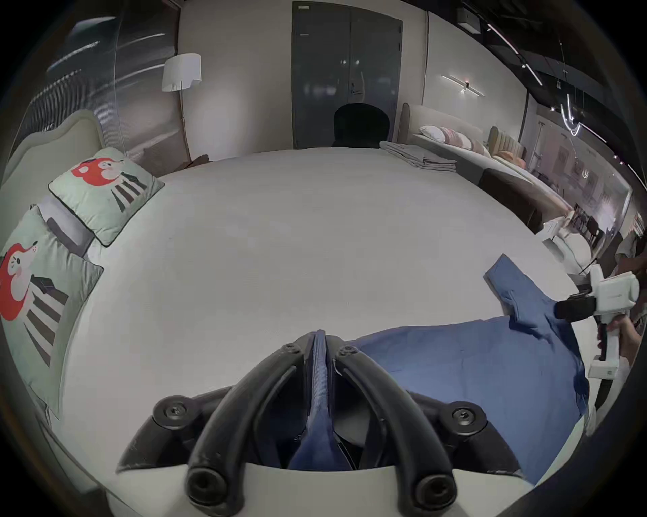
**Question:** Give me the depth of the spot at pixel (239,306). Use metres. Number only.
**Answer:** 0.24

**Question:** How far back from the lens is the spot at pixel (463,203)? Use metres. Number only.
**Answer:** 0.51

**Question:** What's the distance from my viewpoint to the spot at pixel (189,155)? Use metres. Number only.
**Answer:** 1.68

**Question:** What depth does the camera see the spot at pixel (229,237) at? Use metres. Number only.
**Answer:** 0.35

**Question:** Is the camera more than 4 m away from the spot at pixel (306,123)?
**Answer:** No

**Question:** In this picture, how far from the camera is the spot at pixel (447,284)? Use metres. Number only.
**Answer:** 0.27

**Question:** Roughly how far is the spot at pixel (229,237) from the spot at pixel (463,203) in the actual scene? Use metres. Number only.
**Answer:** 0.68

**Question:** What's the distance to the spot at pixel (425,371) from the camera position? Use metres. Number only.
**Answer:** 0.17

